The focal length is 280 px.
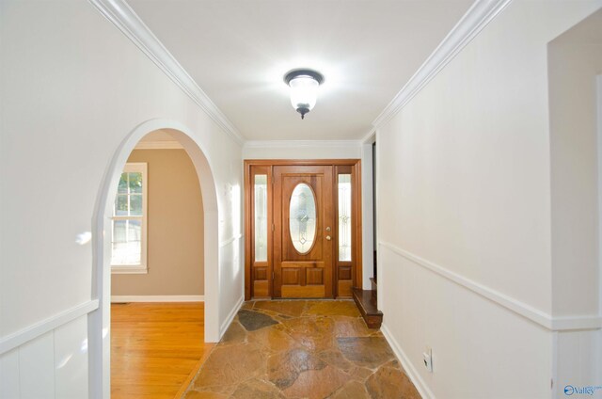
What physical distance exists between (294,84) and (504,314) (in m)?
1.86

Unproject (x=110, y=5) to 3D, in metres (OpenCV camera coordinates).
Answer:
(-0.87, -0.89, 1.26)

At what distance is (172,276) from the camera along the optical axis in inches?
162

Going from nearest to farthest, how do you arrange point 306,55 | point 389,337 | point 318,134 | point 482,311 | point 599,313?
point 599,313
point 482,311
point 306,55
point 389,337
point 318,134

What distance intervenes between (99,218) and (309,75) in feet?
5.19

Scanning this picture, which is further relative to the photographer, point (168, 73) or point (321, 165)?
point (321, 165)

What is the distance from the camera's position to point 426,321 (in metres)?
2.02

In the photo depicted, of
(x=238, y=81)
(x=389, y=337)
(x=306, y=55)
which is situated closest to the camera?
(x=306, y=55)

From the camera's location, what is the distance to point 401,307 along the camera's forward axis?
2.57m

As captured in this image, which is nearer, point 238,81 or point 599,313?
point 599,313

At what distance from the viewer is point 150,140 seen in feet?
13.2

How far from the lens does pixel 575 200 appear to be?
1.02 metres

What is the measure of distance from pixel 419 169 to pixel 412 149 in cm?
22

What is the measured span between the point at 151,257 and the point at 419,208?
380 cm

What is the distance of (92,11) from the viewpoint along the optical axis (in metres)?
1.21

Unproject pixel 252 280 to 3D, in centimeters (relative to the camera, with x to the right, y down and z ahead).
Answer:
(-73, 123, 418)

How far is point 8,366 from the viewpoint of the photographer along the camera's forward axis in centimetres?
89

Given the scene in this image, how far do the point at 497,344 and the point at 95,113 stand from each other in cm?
211

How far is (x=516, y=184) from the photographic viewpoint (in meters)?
1.16

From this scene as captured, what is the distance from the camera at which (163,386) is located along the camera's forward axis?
7.22ft

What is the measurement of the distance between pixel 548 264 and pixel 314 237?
129 inches

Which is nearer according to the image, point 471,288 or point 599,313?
point 599,313

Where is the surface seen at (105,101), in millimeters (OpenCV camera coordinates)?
(-910, -458, 1286)
